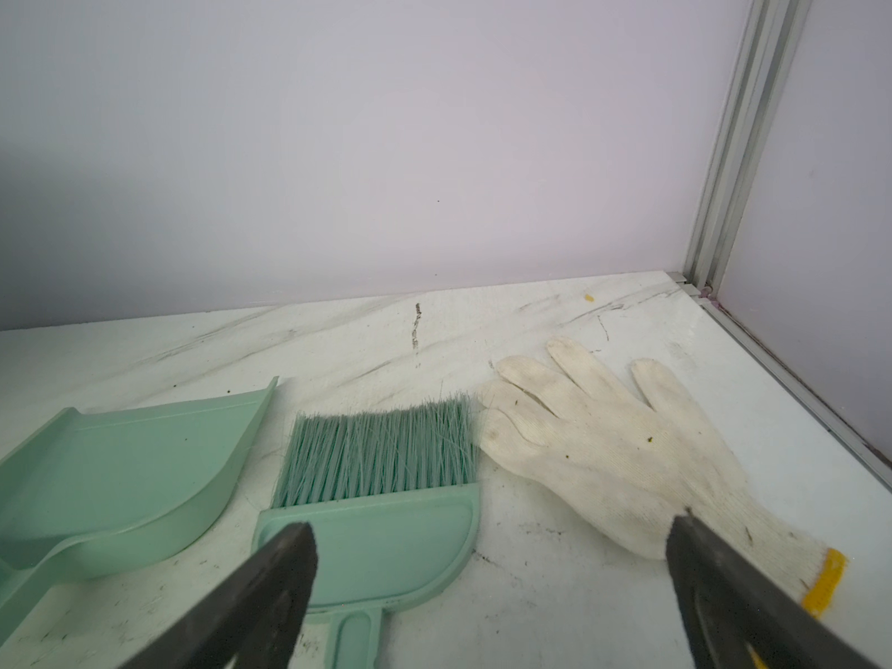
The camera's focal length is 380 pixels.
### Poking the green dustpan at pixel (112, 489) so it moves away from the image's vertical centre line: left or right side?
Right.

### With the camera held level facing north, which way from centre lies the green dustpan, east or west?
West.

